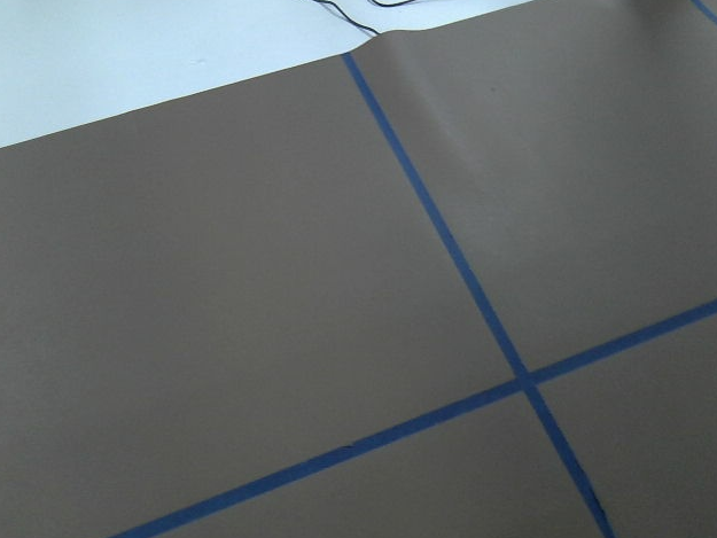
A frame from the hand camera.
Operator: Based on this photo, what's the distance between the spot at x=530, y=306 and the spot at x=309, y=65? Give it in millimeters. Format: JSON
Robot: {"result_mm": 344}
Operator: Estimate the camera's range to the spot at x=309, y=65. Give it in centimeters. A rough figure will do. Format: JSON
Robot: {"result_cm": 57}
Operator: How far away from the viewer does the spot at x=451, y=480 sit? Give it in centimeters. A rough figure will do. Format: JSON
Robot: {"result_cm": 35}
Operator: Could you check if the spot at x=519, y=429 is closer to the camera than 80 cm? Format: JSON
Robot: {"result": true}
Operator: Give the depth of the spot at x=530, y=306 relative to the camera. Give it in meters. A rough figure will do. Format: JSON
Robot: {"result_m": 0.41}
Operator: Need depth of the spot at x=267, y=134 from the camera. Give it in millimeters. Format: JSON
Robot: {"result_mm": 517}
